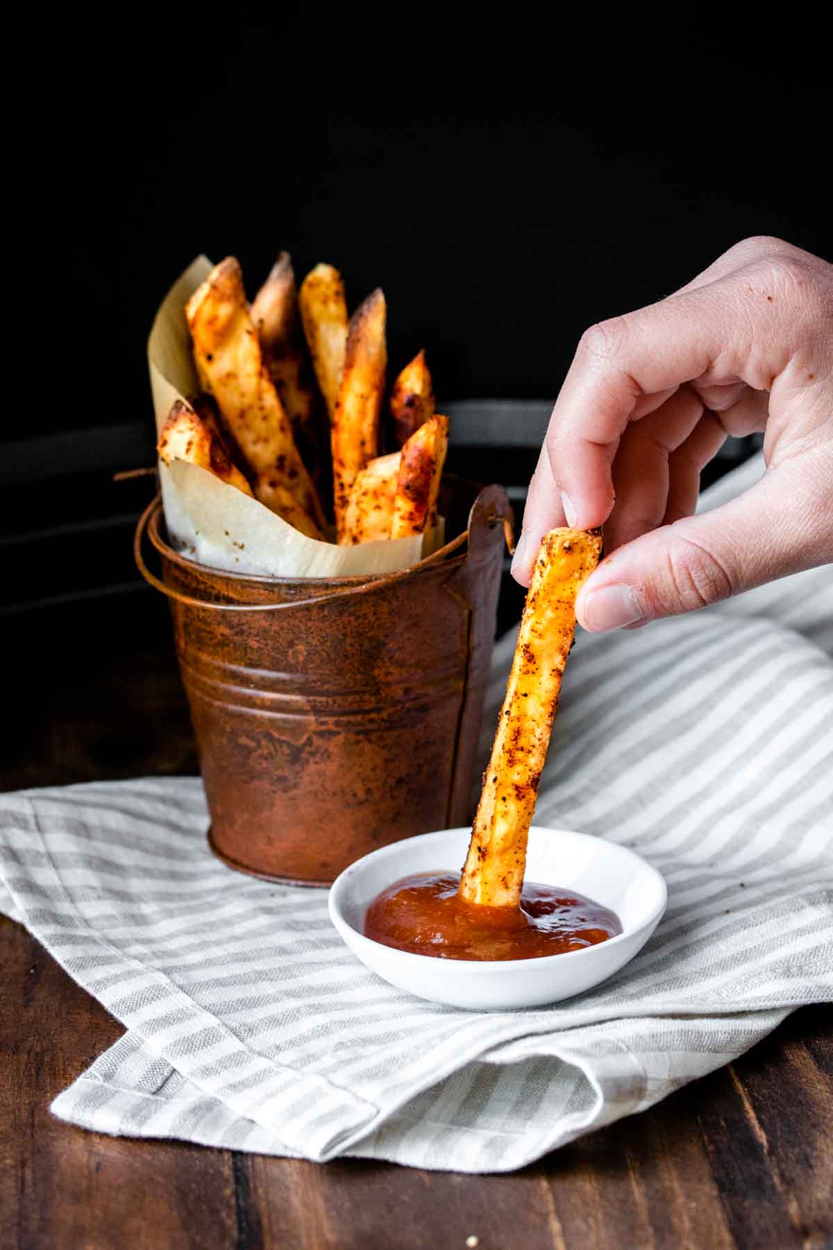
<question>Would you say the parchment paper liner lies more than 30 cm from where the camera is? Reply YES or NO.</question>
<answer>YES</answer>
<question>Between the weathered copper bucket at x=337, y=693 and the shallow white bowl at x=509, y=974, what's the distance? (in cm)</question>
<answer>About 11.3 cm apart.</answer>
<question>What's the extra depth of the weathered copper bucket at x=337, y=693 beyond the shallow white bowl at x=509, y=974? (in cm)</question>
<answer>Looks like 8.3 cm.</answer>
